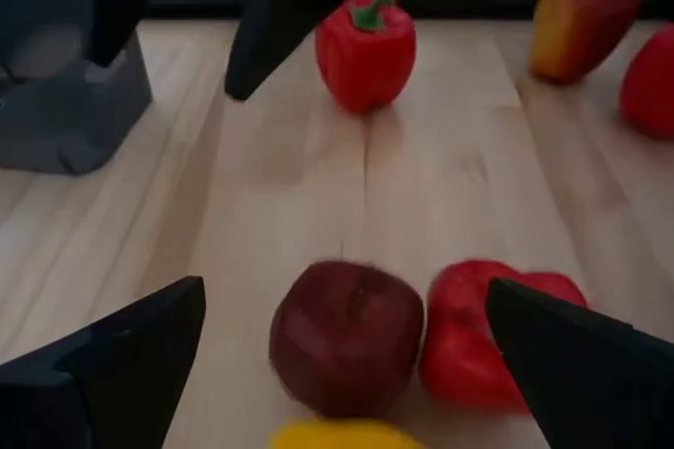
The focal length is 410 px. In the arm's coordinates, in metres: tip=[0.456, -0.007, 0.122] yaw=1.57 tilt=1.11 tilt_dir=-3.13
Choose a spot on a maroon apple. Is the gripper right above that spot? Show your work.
Maroon apple: pixel (347, 323)
Going straight down, the gripper lands at: (348, 375)
Error right in the picture ≈ 0.001 m
Error up in the picture ≈ 0.018 m
Picture right, in the arm's axes = (cos(yaw), sin(yaw)) = (cos(1.57), sin(1.57)) = (0.001, 1.000)
Picture up, in the arm's axes = (-sin(yaw), cos(yaw)) = (-1.000, 0.001)
Move = error right × picture right + error up × picture up = 0.001 × (0.001, 1.000) + 0.018 × (-1.000, 0.001) = (-0.018, 0.001) m
New position = tip + move = (0.456, -0.007) + (-0.018, 0.001) = (0.438, -0.006) m
Distance to move = √((-0.018)² + 0.001²) = 0.018 m
Lined up (within 0.02 m)? 0.018 < 0.02, so yes
